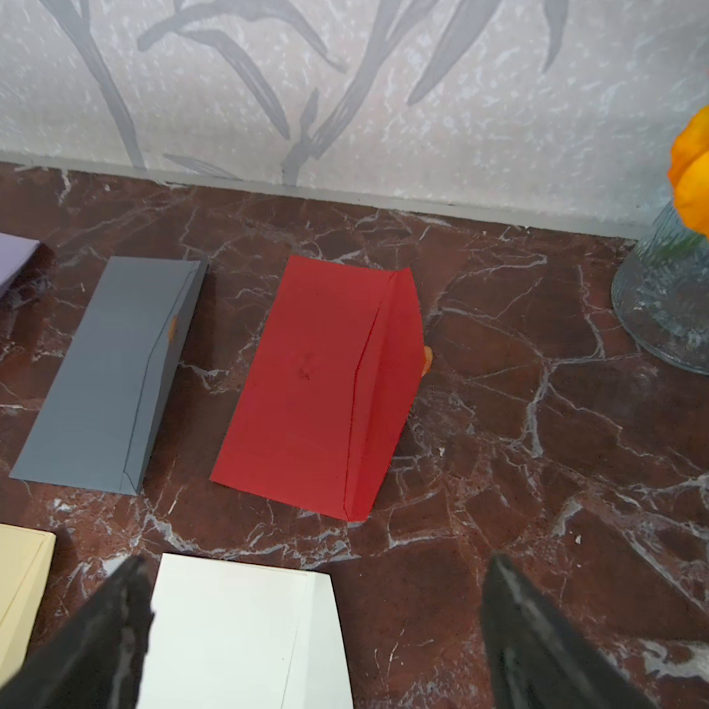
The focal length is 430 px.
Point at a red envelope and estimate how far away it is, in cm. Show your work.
Location: (333, 379)
Endpoints: (288, 503), (372, 270)
Size in the image = sqrt((372 - 288)^2 + (503 - 270)^2) = 248 px
Physical size: about 21.6 cm
Depth = focal length * physical size / size in the image = 430 * 21.6 / 248 = 37.5 cm
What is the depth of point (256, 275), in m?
0.440
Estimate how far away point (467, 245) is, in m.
0.440
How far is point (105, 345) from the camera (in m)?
0.408
